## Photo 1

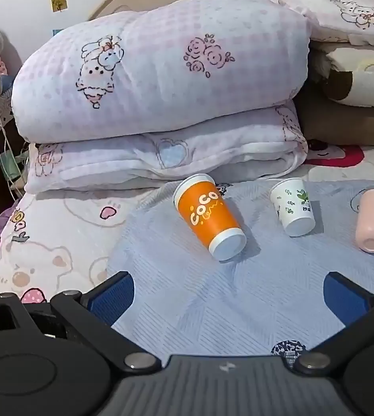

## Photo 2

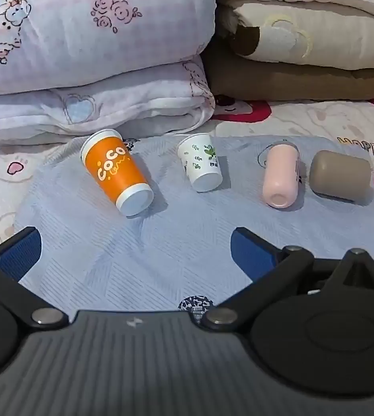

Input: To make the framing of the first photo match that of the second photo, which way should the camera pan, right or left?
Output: right
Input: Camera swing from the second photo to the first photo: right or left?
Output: left
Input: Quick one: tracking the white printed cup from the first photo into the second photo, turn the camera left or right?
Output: left
